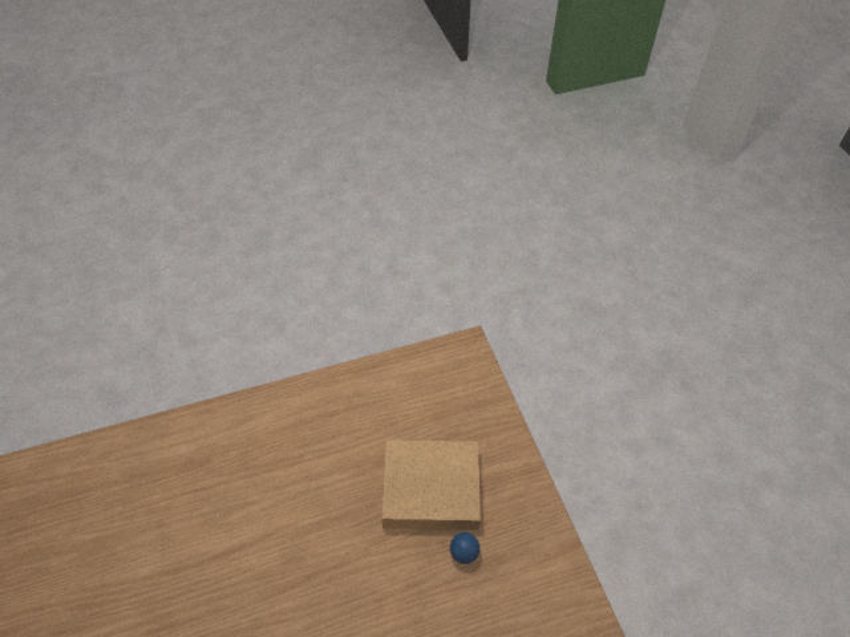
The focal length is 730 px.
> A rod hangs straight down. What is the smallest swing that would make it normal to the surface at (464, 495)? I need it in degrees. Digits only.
0
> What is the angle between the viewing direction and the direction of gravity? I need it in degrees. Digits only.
37
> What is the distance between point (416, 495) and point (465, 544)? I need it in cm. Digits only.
10.0
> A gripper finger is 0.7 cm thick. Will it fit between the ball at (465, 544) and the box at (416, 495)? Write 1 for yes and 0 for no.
1
